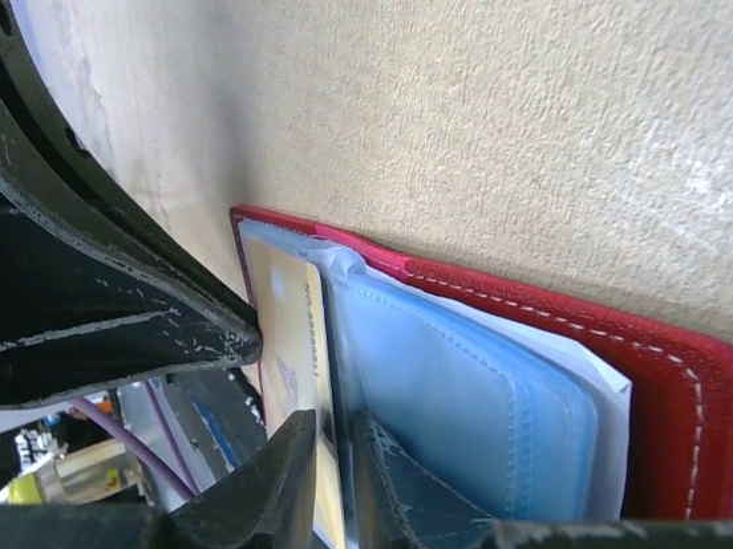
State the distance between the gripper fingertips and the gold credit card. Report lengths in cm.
4.2cm.

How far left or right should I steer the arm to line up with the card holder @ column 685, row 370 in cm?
Right: 4.4cm.

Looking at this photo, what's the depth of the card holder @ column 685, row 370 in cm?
6.9cm.

